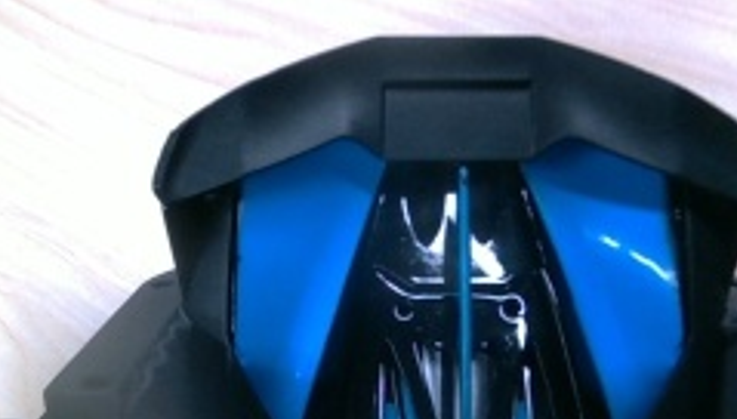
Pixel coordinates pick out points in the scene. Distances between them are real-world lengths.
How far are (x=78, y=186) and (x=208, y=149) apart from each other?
146mm

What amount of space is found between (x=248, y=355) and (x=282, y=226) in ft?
0.051

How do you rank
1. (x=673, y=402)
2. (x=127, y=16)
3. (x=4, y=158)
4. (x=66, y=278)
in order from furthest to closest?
(x=127, y=16), (x=4, y=158), (x=66, y=278), (x=673, y=402)

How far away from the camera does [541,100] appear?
3.01 inches

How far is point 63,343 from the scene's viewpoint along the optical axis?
0.182 m

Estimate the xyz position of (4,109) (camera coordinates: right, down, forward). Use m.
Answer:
(-0.120, -0.033, 0.226)

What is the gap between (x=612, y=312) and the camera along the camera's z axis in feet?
0.244

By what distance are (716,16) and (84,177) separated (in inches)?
7.76

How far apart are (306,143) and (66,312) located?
0.455 ft

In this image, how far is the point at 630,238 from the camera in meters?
0.075

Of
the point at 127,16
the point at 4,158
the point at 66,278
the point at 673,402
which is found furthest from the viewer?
the point at 127,16

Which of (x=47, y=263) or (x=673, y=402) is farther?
(x=47, y=263)

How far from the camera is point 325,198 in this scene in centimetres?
7.7

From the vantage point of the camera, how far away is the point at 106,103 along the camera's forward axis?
0.221 meters

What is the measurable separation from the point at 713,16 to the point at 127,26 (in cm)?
18.9

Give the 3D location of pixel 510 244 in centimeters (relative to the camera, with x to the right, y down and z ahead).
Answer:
(1.7, 0.4, 7.8)

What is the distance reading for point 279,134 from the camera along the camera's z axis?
77mm

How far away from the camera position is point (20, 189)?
0.687 ft

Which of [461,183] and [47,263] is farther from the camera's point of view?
[47,263]

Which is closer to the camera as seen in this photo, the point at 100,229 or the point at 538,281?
the point at 538,281

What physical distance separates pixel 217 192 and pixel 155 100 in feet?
0.499

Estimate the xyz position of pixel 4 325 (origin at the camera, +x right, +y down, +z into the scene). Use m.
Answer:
(-0.102, 0.033, 0.187)

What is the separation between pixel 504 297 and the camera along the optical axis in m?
0.078
